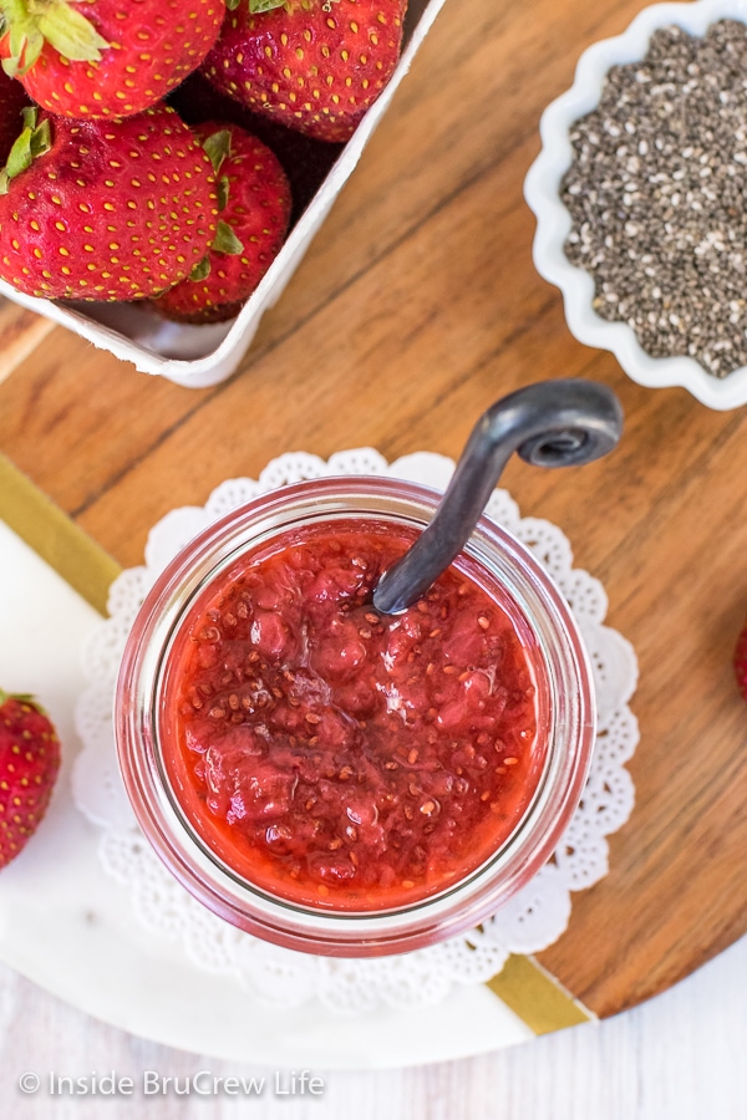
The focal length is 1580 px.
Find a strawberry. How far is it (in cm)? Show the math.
Position in the image: (237, 227)
Endpoints: (209, 321), (257, 140)
Apparent span = √((257 - 209)² + (321 - 140)²) = 187 px
Actual span ≈ 3.5 cm
Distance from the camera = focal length × actual span / apparent span = 1580 × 3.5 / 187 = 29.6 cm
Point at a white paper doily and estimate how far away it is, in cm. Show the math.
Position in the image: (386, 971)
Endpoints: (72, 782), (625, 772)
Apparent span = √((625 - 72)² + (782 - 772)²) = 553 px
Actual span ≈ 11.1 cm
Distance from the camera = focal length × actual span / apparent span = 1580 × 11.1 / 553 = 31.7 cm
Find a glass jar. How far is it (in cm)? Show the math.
Position in the image: (156, 719)
Endpoints: (118, 701), (593, 742)
Apparent span = √((593 - 118)² + (742 - 701)²) = 477 px
Actual span ≈ 8.9 cm
Distance from the camera = focal length × actual span / apparent span = 1580 × 8.9 / 477 = 29.5 cm
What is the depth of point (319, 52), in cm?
27.0
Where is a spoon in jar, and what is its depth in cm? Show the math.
Position in the image: (483, 461)
Endpoints: (374, 597), (598, 383)
Apparent span = √((598 - 374)² + (597 - 383)²) = 310 px
Actual span ≈ 4.4 cm
Distance from the camera = focal length × actual span / apparent span = 1580 × 4.4 / 310 = 22.4 cm
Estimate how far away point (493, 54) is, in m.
0.327
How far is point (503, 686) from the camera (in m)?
0.292
